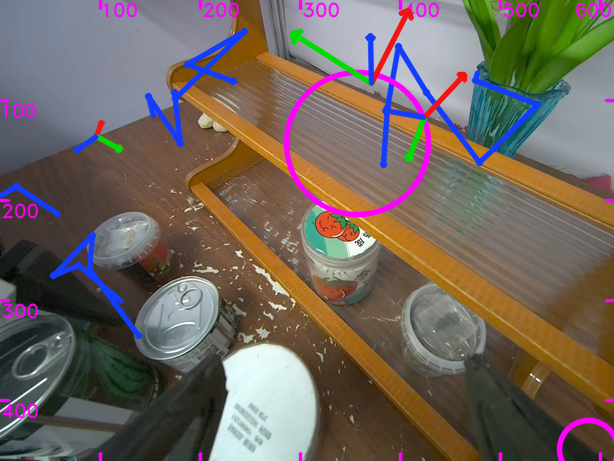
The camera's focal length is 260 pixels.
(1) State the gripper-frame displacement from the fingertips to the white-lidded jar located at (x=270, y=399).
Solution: left by 4.8 cm / down by 8.6 cm / forward by 4.2 cm
